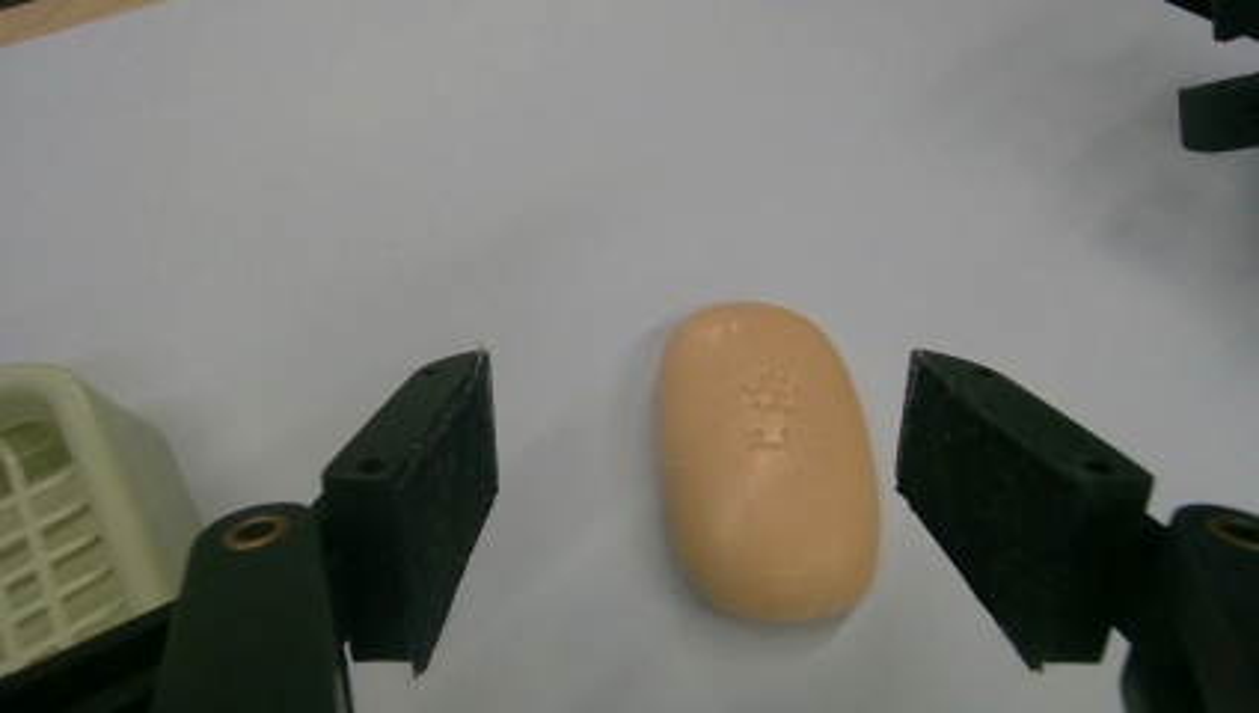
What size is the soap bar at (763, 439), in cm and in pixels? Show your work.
Actual size ~ 8.9 cm
Endpoints: (748, 304), (785, 623)
Apparent size = sqrt((785 - 748)**2 + (623 - 304)**2) = 321 px
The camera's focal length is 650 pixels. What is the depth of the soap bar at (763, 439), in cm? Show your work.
Depth = focal length * actual size / apparent size = 650 * 8.9 / 321 = 18.0 cm
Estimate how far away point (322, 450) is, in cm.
18.3
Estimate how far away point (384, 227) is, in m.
0.23
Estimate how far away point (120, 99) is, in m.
0.26
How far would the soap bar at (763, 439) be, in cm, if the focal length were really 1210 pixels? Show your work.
Depth = focal length * actual size / apparent size = 1210 * 8.9 / 321 = 33.5 cm
